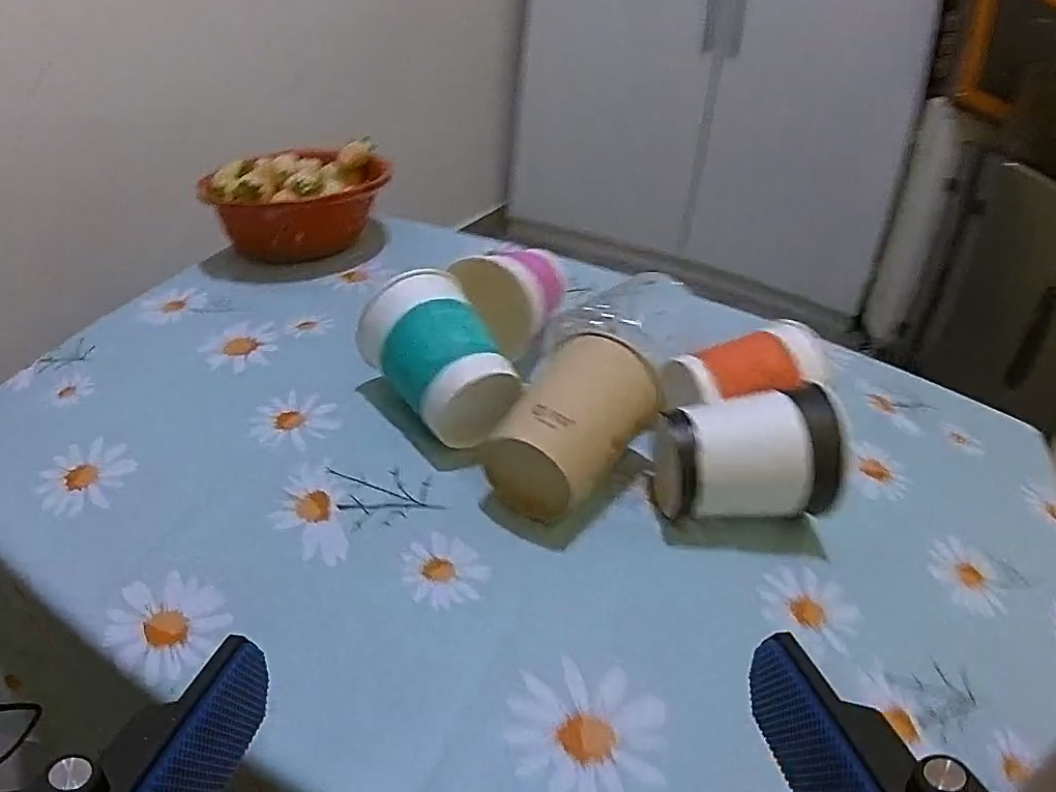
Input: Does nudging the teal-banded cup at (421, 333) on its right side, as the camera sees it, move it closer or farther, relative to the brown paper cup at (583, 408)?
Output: Farther
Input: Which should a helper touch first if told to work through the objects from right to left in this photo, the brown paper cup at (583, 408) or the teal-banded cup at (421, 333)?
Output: The brown paper cup
